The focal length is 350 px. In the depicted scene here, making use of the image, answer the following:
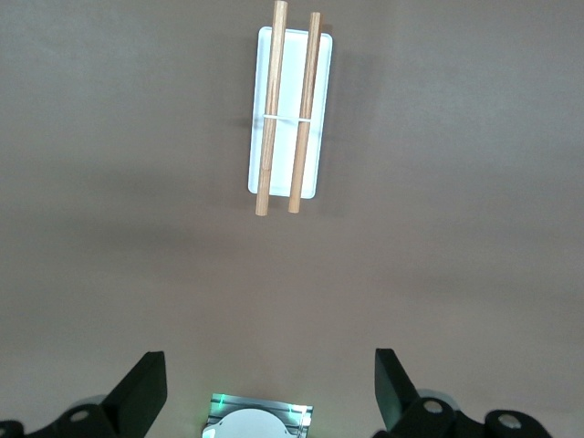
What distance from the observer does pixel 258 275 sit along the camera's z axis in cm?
60.5

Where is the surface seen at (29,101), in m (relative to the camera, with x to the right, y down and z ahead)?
(-0.396, -0.181, 0.523)

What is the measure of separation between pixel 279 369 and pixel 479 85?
58.2 cm

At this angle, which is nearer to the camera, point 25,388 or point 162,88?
point 162,88

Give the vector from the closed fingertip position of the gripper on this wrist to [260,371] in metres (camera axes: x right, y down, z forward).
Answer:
(-0.054, 0.216, 0.495)

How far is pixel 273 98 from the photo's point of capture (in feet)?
1.302

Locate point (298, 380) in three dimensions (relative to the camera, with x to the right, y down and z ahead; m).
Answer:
(0.008, 0.299, 0.666)

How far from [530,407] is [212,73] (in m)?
0.840

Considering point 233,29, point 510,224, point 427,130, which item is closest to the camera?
point 233,29

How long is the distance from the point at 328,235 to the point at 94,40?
0.453 m

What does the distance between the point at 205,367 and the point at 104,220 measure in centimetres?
31.9

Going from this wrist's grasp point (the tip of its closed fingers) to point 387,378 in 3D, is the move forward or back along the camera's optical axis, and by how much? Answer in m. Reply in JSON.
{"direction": "back", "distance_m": 0.037}

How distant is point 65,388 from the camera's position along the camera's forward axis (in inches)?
26.16

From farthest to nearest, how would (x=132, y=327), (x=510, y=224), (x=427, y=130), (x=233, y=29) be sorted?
(x=132, y=327) → (x=510, y=224) → (x=427, y=130) → (x=233, y=29)

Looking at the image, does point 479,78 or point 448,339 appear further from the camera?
point 448,339

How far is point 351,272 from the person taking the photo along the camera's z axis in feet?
1.984

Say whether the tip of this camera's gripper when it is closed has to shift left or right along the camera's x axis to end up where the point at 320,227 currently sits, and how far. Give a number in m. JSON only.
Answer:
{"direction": "right", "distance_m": 0.053}

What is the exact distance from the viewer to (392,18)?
1.631ft

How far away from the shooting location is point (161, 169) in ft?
1.815

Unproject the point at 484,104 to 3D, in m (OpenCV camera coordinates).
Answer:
(0.286, -0.179, 0.530)

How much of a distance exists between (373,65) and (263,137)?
0.225m

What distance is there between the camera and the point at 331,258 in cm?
59.7

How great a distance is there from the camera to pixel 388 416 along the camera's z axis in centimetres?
12.8

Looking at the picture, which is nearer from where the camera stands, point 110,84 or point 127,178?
point 110,84

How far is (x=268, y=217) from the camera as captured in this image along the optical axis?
0.577 metres

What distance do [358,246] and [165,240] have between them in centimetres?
32.0

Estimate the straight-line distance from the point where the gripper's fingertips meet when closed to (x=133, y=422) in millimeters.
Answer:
63
